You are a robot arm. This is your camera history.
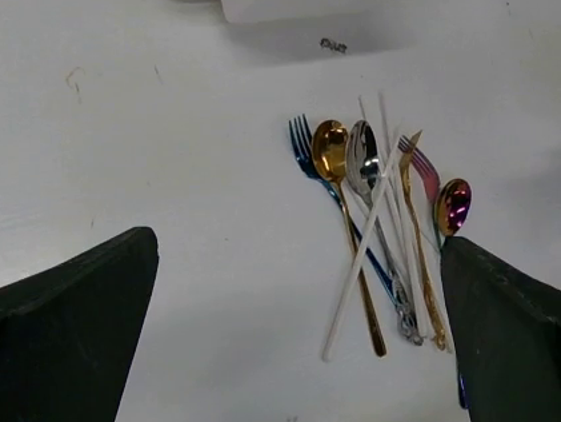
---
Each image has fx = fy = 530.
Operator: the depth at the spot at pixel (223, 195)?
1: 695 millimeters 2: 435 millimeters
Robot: 2
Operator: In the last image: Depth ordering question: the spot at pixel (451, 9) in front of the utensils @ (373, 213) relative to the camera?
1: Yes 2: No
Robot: 2
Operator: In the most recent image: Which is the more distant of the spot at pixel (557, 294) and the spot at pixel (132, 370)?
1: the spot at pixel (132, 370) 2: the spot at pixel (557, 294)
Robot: 1
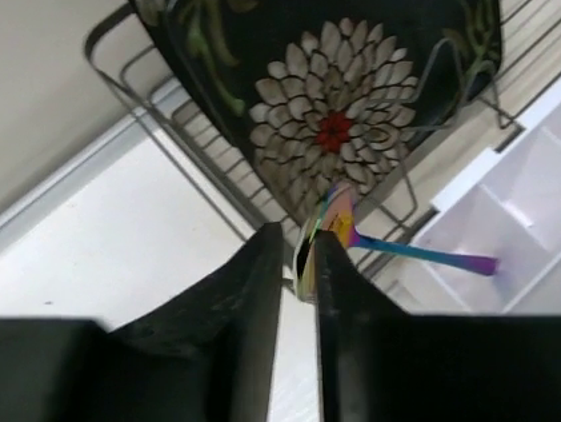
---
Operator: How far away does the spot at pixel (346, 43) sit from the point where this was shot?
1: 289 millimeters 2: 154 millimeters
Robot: 1
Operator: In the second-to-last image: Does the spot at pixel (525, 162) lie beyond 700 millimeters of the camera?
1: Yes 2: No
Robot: 2
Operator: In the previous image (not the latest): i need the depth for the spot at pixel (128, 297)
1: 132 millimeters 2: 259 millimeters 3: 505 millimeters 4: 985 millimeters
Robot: 1
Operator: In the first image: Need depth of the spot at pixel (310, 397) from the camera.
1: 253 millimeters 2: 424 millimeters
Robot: 2
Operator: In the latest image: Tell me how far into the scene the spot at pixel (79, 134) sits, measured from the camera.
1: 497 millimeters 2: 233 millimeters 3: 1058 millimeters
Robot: 1
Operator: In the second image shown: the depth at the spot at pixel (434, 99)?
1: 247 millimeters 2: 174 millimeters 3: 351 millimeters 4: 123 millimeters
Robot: 3
